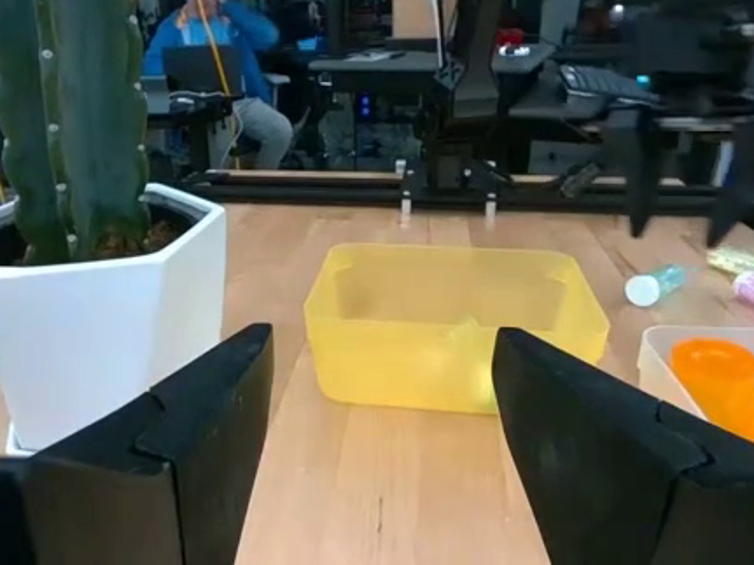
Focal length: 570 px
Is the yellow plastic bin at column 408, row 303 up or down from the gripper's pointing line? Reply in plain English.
For pointing at the yellow plastic bin at column 408, row 303, the required vertical shift in the gripper's frame is down.
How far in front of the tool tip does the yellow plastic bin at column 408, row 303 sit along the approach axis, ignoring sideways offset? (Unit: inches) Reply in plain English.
The remaining forward travel before the fingers are even with the yellow plastic bin at column 408, row 303 is 13.2 in.
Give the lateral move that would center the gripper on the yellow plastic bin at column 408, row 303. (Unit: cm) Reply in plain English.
Centering the tool tip on the yellow plastic bin at column 408, row 303 calls for a sideways translation of 5.1 cm to the right.
